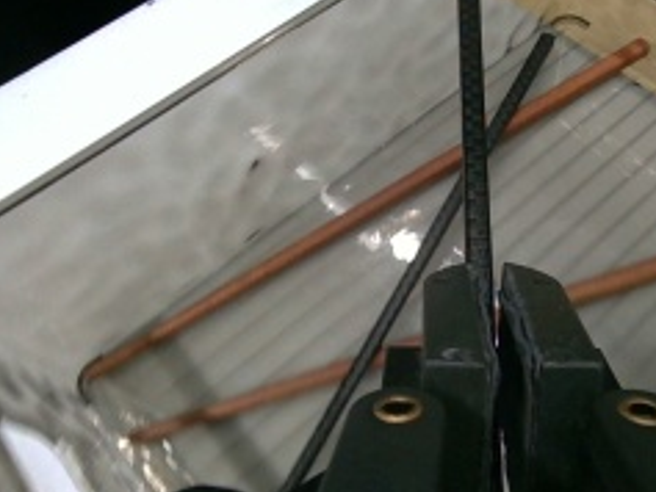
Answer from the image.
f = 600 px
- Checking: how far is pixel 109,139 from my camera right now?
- 17.4 cm.
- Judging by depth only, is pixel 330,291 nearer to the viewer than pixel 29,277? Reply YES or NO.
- NO.
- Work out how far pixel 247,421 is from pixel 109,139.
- 9.6 cm.
